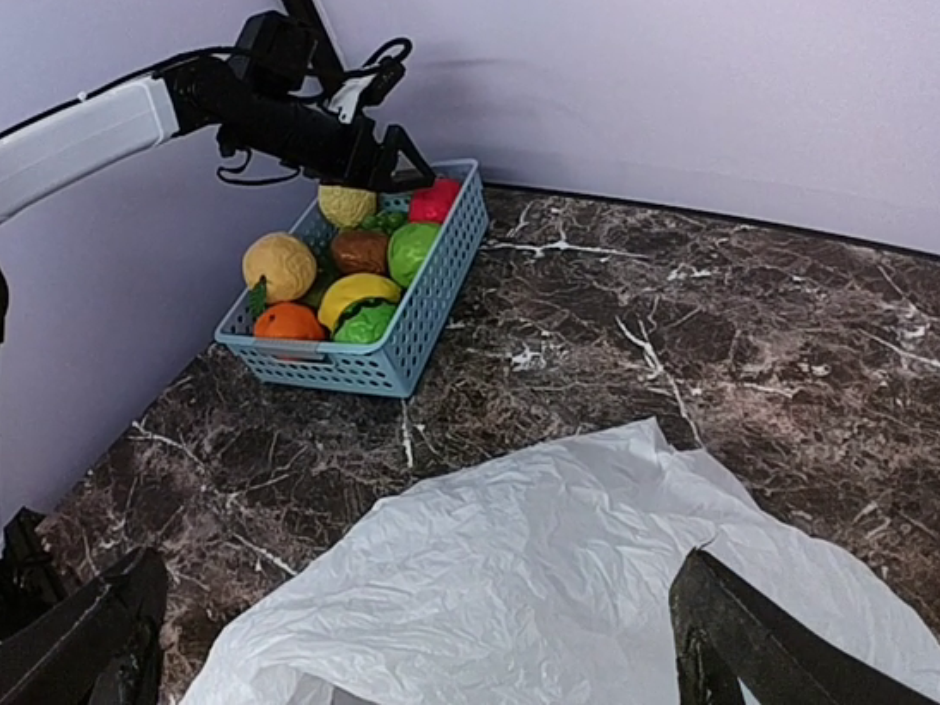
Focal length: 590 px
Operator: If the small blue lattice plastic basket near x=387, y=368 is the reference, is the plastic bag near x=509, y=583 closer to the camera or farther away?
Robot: closer
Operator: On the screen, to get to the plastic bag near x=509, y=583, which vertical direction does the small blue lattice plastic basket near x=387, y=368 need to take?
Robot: down
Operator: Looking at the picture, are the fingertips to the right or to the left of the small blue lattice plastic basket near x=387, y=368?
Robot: right
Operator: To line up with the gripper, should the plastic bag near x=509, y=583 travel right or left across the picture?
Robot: left
